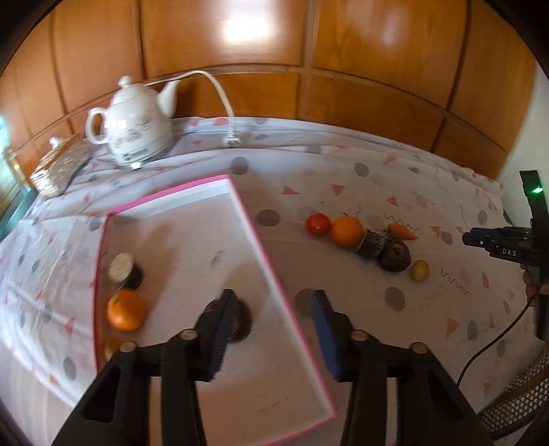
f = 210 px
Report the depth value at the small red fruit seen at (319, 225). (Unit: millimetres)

Roughly 242 mm.

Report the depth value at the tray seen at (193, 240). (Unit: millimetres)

Roughly 238 mm.

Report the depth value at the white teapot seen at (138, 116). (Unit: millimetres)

Roughly 285 mm.

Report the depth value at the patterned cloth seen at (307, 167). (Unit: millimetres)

Roughly 343 mm.

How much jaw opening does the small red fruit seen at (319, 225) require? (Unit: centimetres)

Around 3.0 cm across.

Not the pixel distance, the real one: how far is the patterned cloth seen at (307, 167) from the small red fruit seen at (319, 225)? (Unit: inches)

Approximately 5.8 in.

